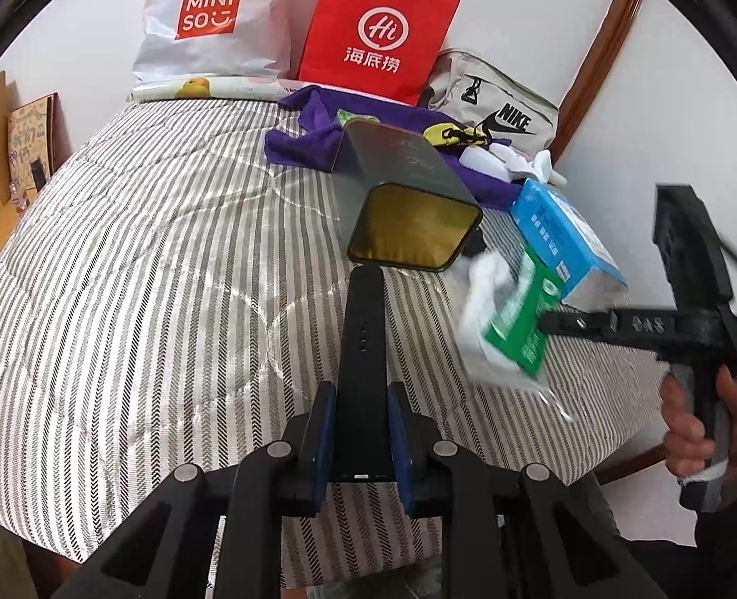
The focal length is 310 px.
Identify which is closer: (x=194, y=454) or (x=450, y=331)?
(x=194, y=454)

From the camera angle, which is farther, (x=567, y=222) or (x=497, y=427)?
(x=567, y=222)

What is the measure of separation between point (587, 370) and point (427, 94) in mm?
566

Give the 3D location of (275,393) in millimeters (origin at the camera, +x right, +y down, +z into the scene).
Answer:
(-43, 43, 132)

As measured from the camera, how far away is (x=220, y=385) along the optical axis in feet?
0.410

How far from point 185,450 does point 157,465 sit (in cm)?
1.6

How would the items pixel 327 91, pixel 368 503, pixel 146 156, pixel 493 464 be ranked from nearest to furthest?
pixel 368 503
pixel 493 464
pixel 146 156
pixel 327 91

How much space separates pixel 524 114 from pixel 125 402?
2.437 ft

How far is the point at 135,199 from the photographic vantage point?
17.9cm

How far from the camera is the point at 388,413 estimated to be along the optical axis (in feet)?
0.361

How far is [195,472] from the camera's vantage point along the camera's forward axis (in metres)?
0.062

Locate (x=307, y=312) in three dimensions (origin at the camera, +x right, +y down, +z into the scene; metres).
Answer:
(-0.034, 0.007, 0.166)

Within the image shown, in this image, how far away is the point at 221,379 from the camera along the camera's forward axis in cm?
12.7

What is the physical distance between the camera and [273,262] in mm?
180

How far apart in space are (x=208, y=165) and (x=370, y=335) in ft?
0.717

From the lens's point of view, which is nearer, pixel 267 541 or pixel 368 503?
pixel 267 541

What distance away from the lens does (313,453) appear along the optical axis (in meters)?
0.077

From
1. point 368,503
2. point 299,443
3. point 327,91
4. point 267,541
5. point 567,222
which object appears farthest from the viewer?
point 327,91

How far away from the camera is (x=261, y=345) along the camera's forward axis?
0.145m

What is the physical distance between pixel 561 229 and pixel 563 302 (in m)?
0.075

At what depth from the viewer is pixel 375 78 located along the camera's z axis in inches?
17.11

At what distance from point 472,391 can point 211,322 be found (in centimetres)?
15.1

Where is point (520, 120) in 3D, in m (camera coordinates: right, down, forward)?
(0.321, -0.379, 0.505)
